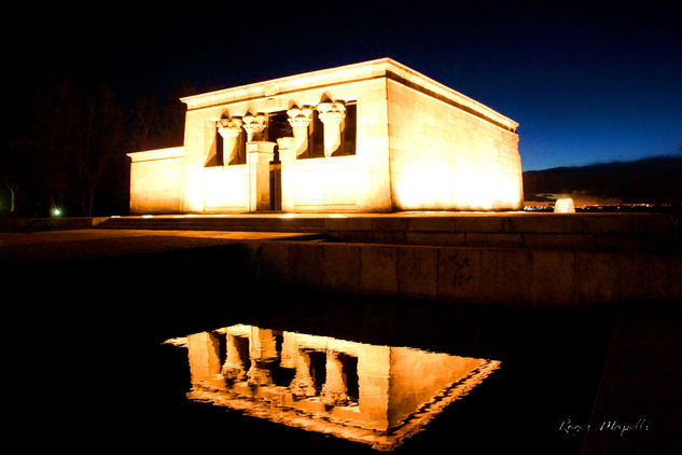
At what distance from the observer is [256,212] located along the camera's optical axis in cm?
1697

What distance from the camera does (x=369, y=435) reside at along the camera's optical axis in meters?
2.64

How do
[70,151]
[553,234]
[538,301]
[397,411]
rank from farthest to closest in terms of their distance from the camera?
[70,151]
[553,234]
[538,301]
[397,411]

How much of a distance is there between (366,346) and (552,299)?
2741 millimetres

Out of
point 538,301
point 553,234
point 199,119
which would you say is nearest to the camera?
point 538,301

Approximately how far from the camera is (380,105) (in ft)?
47.0

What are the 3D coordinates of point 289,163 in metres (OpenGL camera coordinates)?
(-1.86, 2.31, -16.08)

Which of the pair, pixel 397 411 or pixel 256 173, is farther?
pixel 256 173

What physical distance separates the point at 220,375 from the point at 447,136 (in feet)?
52.0

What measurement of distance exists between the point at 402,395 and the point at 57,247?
633 centimetres

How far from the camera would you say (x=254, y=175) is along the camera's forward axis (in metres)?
16.9

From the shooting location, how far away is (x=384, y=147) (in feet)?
46.3

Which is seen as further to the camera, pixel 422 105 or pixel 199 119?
pixel 199 119

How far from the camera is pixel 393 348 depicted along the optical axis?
14.2 ft

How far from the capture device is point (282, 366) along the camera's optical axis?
3867 mm

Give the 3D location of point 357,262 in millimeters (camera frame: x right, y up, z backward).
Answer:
(247, -536, -6828)

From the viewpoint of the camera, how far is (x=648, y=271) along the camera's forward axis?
5129mm

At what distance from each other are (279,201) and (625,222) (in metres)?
13.1

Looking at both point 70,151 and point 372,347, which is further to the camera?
point 70,151

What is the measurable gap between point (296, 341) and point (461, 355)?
164cm

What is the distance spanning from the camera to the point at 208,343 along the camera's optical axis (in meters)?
4.48

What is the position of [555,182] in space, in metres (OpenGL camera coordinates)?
(36.48, 7.61, -75.94)

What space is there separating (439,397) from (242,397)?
1.39 metres
